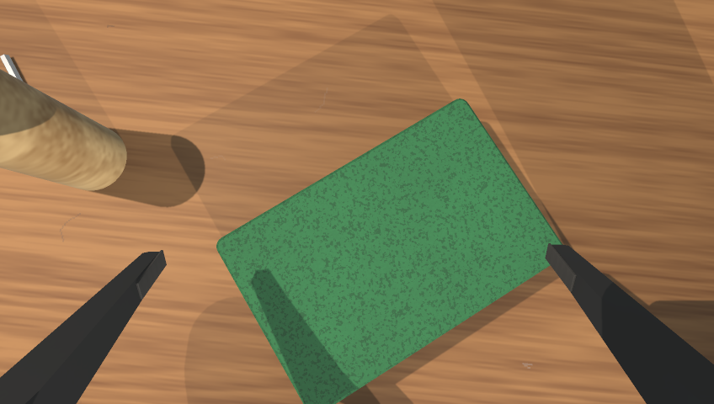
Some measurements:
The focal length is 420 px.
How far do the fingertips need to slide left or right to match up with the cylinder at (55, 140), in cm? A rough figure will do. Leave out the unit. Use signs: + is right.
-10
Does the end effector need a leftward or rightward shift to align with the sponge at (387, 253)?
right
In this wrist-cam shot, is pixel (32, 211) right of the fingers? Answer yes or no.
No.
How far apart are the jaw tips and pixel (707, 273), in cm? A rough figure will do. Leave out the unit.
17
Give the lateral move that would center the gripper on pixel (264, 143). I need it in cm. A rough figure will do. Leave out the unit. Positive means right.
-4
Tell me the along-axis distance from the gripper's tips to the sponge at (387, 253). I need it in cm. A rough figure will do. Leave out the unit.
3
